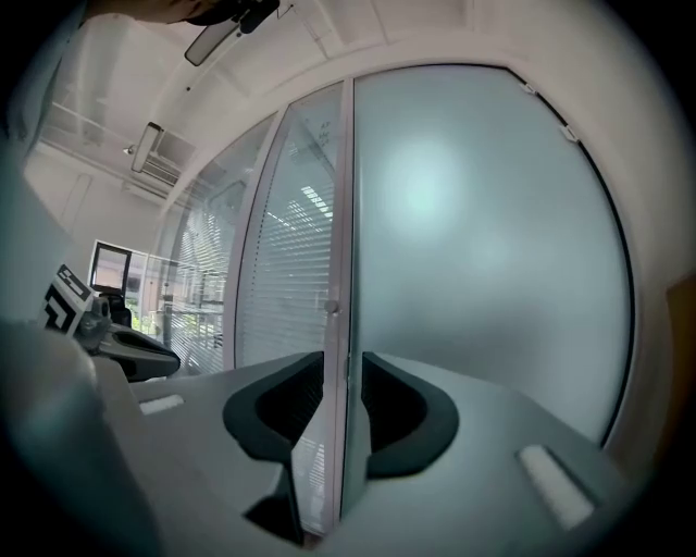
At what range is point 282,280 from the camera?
46.0 cm

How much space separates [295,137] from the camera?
1.899 ft

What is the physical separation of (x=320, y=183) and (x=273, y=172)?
27.6cm

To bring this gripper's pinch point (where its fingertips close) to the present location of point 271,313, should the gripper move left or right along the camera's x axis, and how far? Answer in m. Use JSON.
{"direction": "left", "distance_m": 0.220}

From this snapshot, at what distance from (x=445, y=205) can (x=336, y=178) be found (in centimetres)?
30.6

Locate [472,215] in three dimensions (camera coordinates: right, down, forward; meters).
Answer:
(0.286, -0.130, 0.310)

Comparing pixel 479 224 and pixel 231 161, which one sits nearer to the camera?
pixel 479 224

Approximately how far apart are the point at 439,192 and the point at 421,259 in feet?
0.592

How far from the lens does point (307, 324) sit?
40.3 centimetres

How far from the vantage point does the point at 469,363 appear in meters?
0.264

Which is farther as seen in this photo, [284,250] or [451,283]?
[284,250]

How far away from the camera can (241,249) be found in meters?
0.545

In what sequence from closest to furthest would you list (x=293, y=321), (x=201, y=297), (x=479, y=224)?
(x=479, y=224) < (x=293, y=321) < (x=201, y=297)

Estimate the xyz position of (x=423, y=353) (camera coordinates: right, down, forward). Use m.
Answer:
(0.160, 0.169, 0.305)

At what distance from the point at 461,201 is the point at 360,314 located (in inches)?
14.23

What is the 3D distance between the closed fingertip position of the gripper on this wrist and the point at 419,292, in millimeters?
278

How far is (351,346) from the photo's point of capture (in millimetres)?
366

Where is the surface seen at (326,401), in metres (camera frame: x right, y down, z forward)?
(-0.050, 0.317, 0.339)

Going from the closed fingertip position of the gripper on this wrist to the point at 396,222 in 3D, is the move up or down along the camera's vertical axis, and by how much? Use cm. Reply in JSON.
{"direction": "up", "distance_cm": 17.4}

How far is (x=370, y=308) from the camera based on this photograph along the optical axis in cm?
36.7

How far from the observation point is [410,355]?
1.032 ft

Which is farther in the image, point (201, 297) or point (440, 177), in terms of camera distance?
point (201, 297)

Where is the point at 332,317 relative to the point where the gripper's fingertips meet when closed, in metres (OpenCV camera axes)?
(-0.029, 0.052, 0.269)

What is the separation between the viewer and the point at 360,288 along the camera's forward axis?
0.384 metres

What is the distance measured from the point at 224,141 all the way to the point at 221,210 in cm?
100.6

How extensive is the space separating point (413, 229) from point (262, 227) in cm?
48.9

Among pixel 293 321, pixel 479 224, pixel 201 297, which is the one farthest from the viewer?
pixel 201 297
